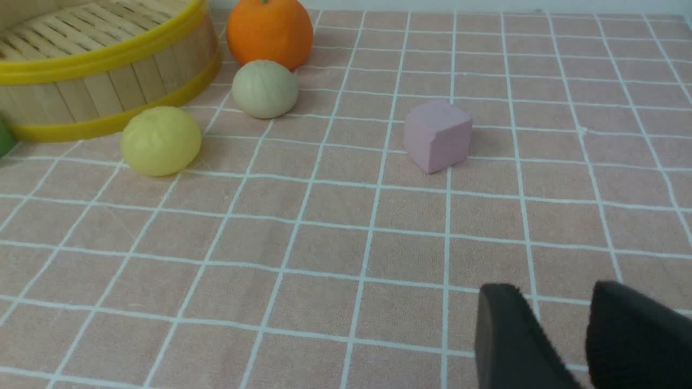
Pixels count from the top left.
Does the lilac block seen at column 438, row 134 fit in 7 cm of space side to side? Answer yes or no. yes
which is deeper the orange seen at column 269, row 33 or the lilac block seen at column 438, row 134 the orange
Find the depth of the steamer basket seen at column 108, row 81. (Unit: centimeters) roughly 37.5 cm
